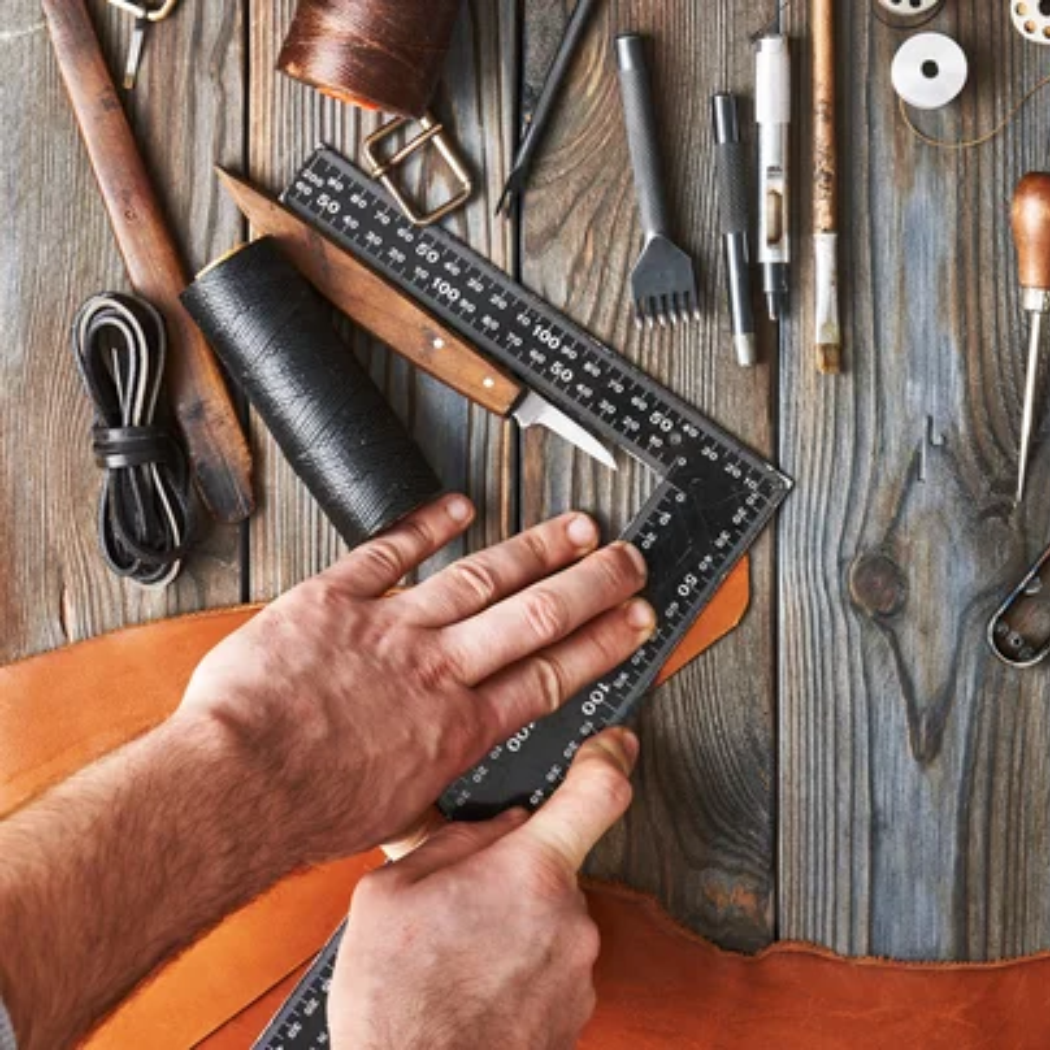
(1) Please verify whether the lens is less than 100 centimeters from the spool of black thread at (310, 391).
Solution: Yes.
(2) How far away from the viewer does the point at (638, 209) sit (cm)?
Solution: The depth is 73.7 centimeters.
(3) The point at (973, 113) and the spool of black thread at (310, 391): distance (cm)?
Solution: Estimated: 24.6 centimeters.
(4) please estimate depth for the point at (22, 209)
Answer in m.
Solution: Maybe 0.743 meters.
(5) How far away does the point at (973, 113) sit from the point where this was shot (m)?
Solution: It's about 0.735 meters away.
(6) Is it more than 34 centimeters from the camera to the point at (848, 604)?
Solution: Yes.
